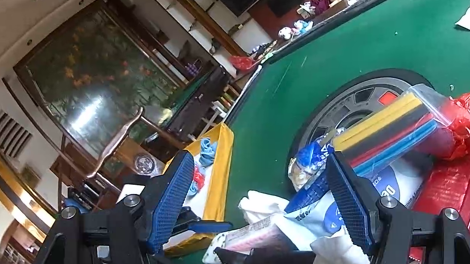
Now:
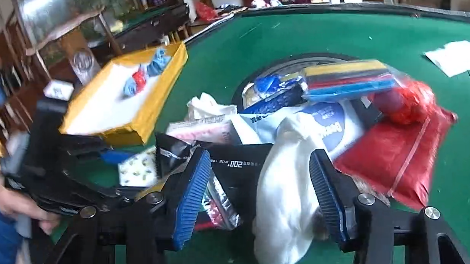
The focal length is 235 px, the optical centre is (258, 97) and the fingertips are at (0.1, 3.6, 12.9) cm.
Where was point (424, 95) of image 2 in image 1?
out of view
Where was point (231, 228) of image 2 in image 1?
out of view
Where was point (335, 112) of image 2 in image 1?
[382, 177]
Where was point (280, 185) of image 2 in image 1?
out of view
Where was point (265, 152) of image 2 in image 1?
[310, 261]
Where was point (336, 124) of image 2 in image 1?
[388, 188]
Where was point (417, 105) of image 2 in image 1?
out of view
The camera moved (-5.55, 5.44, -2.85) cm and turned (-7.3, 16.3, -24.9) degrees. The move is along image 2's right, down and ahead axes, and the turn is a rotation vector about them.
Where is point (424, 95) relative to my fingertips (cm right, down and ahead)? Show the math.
Same point in image 1: out of view, so can't triangulate
Depth by eye ~ 18.5 cm
Right of the camera ~ 16.0 cm
Down from the camera ~ -0.2 cm
From the fingertips = (right, down, depth) - fingertips = (16.0, -0.2, 18.5) - (0.1, 3.6, 12.9) = (15.9, -3.8, 5.6) cm
If I closed now, would that point be between the fingertips? no
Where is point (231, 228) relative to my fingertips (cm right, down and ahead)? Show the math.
Same point in image 1: out of view, so can't triangulate
Depth by eye ~ 15.4 cm
Right of the camera ~ -2.0 cm
Down from the camera ~ 9.7 cm
From the fingertips = (right, down, depth) - fingertips = (-2.0, 9.7, 15.4) - (0.1, 3.6, 12.9) = (-2.1, 6.1, 2.5) cm
If I closed now, would that point be between the fingertips? no
